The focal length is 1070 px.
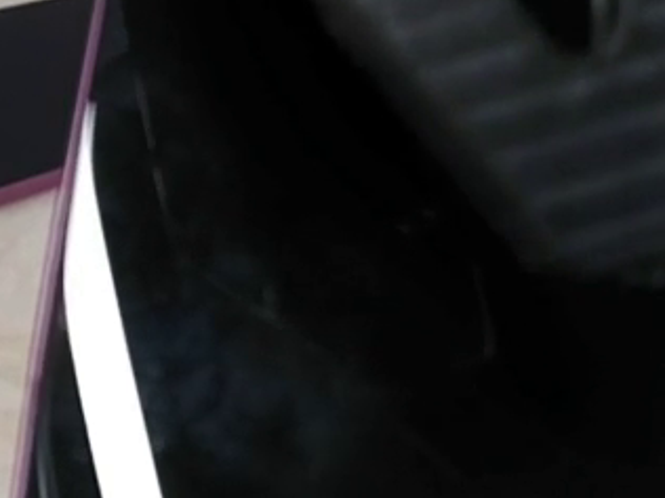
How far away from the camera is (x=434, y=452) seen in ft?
0.325

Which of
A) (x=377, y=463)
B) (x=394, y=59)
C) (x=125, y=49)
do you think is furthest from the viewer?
(x=125, y=49)

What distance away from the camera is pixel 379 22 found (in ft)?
0.236

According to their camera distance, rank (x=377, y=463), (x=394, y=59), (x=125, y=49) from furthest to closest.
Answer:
(x=125, y=49)
(x=377, y=463)
(x=394, y=59)

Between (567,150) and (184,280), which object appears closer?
(567,150)

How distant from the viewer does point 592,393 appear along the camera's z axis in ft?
0.334

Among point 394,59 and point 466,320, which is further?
point 466,320

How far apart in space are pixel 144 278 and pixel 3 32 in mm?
272

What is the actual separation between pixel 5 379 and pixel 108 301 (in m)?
0.197

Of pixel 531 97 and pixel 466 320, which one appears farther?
pixel 466 320

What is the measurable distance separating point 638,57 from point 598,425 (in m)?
0.040

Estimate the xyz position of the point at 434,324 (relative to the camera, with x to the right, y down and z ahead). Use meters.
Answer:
(0.010, 0.007, 0.105)

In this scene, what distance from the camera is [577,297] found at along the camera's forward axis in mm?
105

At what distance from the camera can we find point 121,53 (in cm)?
11.9

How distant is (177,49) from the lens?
119 millimetres

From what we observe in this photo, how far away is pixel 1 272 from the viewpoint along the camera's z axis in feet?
1.009

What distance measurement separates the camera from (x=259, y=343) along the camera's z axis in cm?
10.4

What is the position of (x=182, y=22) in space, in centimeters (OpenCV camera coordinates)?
(-1.7, -2.6, 12.1)

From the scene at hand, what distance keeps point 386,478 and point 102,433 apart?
0.088 ft

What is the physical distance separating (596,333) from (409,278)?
0.019m

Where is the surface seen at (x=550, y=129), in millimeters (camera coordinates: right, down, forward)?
(15, -8, 74)

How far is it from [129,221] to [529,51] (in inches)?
2.01

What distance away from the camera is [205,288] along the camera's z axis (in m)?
0.106
